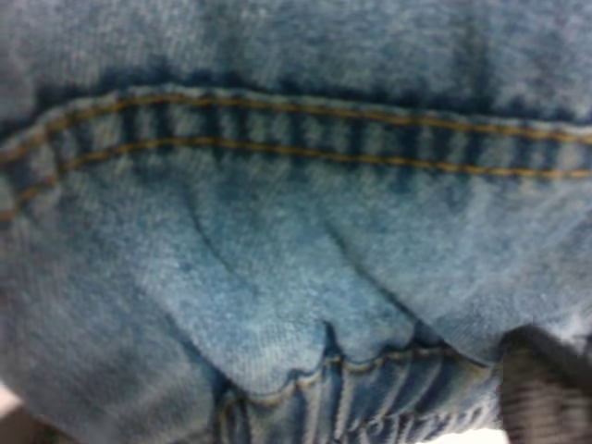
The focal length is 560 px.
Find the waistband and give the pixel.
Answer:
(370, 389)

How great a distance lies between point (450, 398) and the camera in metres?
0.133

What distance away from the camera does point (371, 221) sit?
88 millimetres

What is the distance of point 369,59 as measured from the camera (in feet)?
0.253

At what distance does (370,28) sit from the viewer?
0.076 metres

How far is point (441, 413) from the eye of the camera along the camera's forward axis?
13.9 centimetres

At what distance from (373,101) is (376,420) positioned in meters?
0.082

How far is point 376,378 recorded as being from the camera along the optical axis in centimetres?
12.1

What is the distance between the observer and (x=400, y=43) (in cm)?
7.6

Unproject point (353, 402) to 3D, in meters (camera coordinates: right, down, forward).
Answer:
(0.012, 0.039, 0.122)

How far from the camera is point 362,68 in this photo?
0.078 meters

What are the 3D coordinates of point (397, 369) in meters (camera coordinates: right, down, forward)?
(0.021, 0.032, 0.122)
